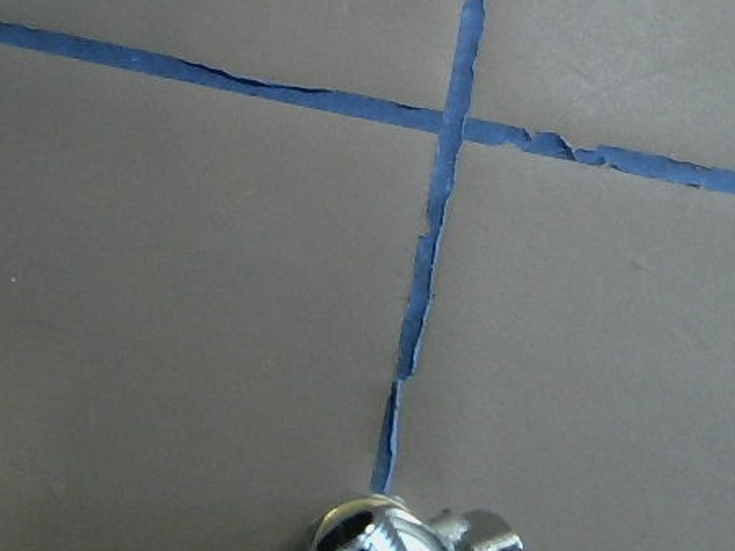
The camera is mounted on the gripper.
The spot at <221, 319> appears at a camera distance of 0.292 m.
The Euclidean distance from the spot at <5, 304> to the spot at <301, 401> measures 0.122 m.
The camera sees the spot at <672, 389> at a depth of 0.298 m.
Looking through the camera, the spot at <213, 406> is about 0.287 m away.
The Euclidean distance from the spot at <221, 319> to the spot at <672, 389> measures 0.173 m.
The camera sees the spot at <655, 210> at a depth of 0.309 m.
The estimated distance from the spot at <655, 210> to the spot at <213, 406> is 0.191 m.
